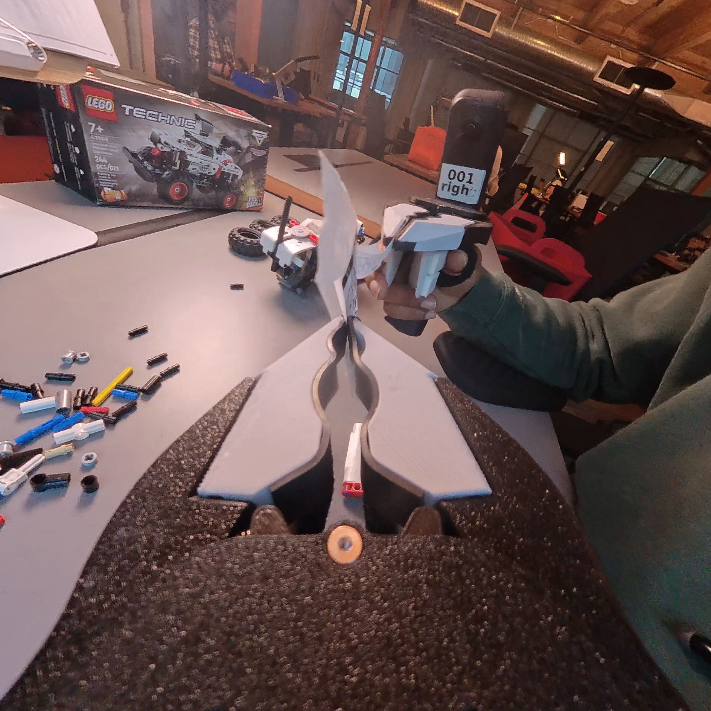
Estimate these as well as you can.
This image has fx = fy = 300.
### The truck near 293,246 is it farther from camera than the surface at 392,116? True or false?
False.

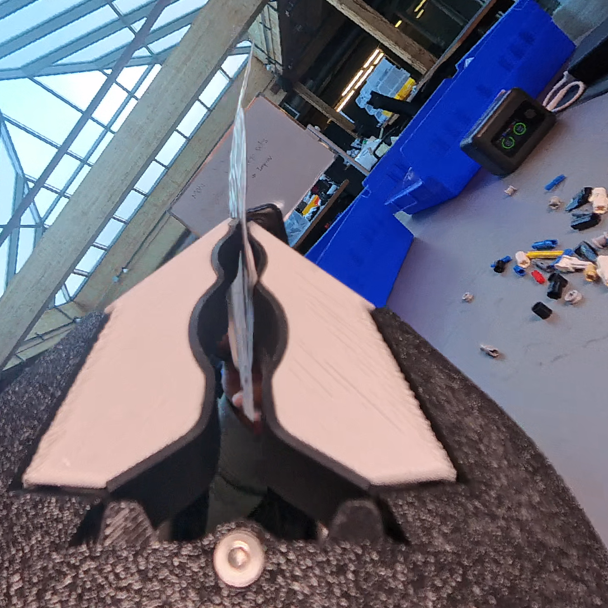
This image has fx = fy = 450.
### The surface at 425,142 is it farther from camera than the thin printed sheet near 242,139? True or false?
True.

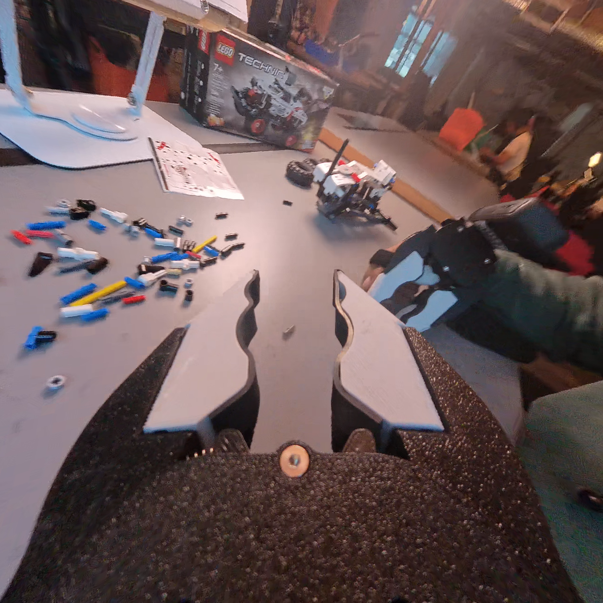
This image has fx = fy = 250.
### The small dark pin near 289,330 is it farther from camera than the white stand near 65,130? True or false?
False.

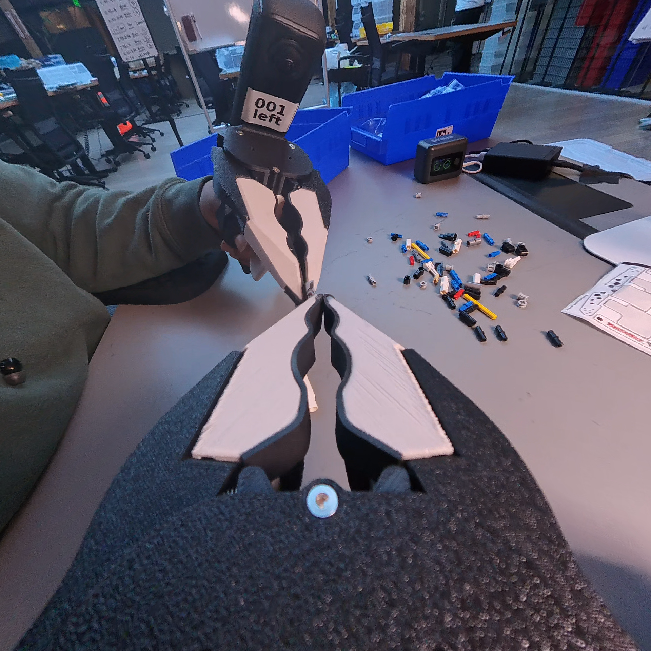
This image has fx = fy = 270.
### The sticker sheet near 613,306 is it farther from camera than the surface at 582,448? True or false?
True.

